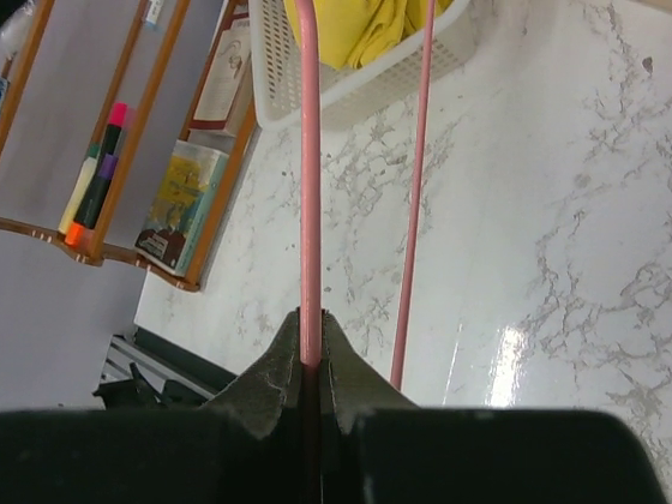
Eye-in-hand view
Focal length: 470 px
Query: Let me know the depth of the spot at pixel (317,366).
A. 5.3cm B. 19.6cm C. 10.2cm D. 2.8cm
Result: C. 10.2cm
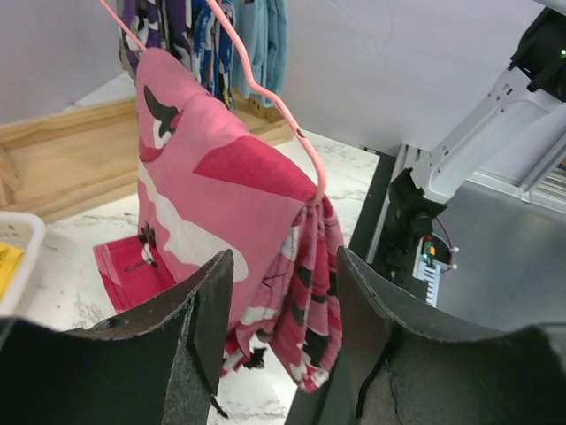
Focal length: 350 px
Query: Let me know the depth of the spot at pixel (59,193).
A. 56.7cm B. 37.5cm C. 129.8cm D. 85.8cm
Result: A. 56.7cm
